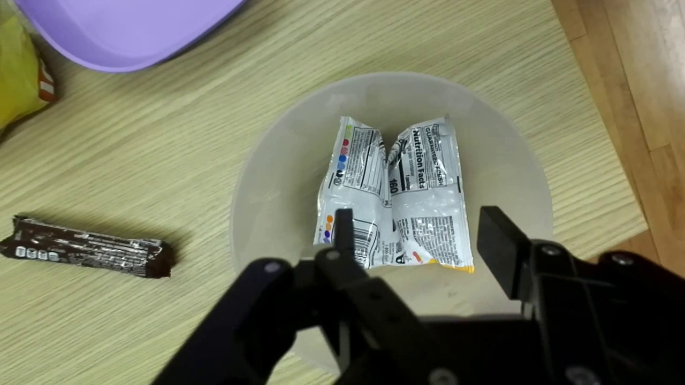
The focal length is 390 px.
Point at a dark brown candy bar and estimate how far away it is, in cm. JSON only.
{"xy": [88, 246], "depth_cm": 30.9}
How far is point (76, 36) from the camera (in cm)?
29.4
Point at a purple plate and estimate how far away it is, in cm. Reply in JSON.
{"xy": [134, 38], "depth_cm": 30.2}
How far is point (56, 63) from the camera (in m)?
0.307
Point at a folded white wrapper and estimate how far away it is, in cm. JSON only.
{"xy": [425, 197], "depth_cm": 28.9}
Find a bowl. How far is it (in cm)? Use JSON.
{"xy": [259, 160], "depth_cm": 24.0}
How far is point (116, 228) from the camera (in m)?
0.331
